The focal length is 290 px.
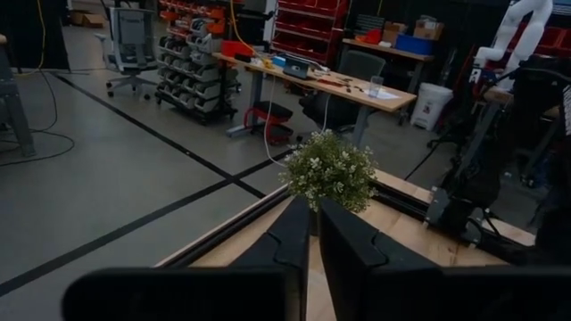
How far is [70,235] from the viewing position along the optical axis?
171.0 centimetres

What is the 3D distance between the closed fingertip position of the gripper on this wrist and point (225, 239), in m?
0.522

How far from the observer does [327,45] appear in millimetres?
5031

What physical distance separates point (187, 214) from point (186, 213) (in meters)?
0.017

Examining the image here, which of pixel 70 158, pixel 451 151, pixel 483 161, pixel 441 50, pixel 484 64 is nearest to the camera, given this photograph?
pixel 483 161

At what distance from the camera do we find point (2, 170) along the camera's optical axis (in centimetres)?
213.3

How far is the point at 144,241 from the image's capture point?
69.10 inches

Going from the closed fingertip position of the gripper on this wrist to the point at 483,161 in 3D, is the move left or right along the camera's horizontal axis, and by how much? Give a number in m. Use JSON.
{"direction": "right", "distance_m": 0.403}

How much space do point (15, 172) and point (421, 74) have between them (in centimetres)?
473.5

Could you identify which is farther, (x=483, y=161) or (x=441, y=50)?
(x=441, y=50)

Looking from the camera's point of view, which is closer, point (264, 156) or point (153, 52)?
point (264, 156)

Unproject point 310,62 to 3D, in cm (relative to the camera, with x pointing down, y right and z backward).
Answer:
(-86.6, 20.3, -248.7)

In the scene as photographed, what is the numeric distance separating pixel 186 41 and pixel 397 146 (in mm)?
2884

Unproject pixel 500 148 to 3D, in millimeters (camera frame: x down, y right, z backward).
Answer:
(-29, 426, -569)

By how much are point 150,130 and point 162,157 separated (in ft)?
2.031

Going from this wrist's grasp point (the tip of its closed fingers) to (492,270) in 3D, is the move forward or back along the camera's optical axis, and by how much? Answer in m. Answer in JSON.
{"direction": "back", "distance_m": 0.072}

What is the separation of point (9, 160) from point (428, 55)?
476.2 centimetres

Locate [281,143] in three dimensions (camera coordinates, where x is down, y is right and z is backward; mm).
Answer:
(-229, -67, -3301)

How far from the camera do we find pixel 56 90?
144.27 inches

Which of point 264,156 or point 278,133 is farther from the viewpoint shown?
point 278,133

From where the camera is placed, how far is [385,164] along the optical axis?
3196 millimetres

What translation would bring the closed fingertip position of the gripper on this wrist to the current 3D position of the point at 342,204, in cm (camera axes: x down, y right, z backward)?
(5.7, 9.0, -41.8)

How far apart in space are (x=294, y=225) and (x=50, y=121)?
374.4cm

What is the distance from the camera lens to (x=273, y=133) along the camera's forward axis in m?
3.336

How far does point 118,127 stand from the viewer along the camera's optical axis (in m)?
3.041

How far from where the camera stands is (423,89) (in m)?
4.254

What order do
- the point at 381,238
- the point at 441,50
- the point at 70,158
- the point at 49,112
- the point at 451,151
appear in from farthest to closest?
the point at 441,50, the point at 451,151, the point at 49,112, the point at 70,158, the point at 381,238
